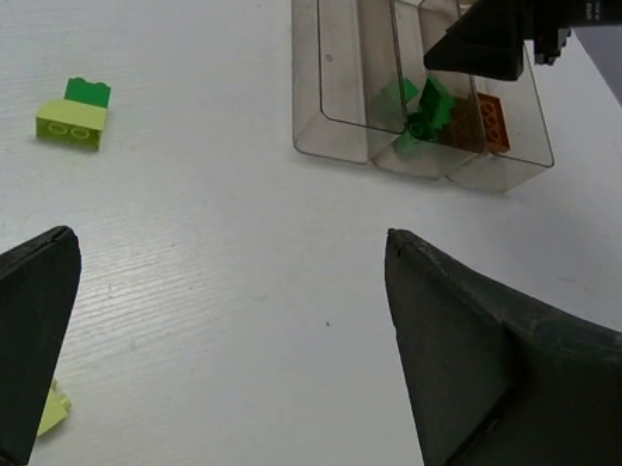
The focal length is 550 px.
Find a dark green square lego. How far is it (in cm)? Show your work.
Pixel: (80, 90)
Edge pixels: (66, 86), (108, 97)
Apparent span = √((108 − 66)² + (97 − 86)²) = 43 px
Physical span ≈ 3.1 cm
Depth = focal length × physical span ÷ apparent span = 550 × 3.1 ÷ 43 = 39.7 cm
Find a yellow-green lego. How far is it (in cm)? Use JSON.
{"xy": [58, 404], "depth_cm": 32.0}
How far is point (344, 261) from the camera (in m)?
0.457
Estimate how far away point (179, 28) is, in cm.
50.0
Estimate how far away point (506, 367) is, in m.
0.077
